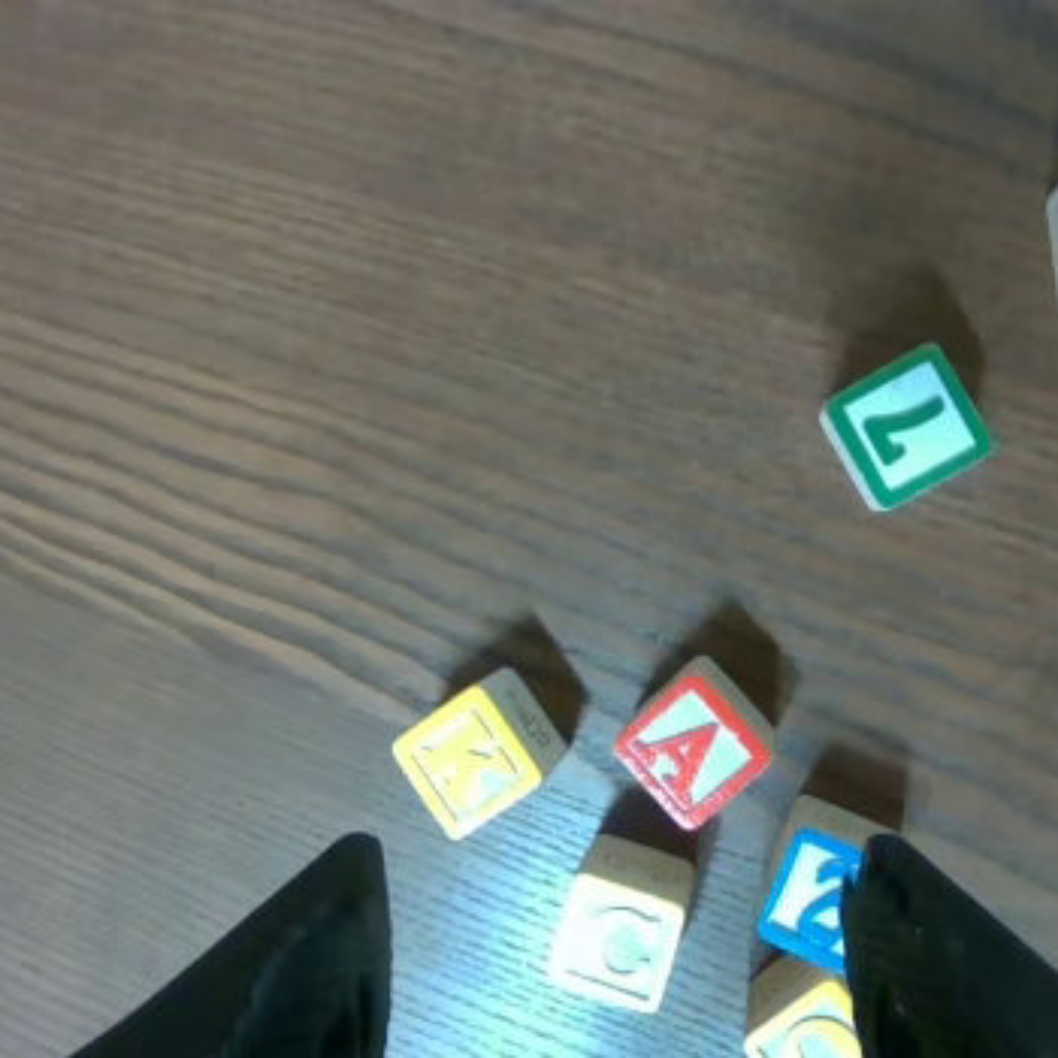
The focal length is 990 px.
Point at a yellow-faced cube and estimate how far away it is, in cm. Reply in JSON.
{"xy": [476, 754], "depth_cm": 24.9}
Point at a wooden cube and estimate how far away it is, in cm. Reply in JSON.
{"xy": [612, 962], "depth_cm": 24.5}
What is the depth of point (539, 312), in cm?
27.3
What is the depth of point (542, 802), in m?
0.278
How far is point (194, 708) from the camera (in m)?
0.296
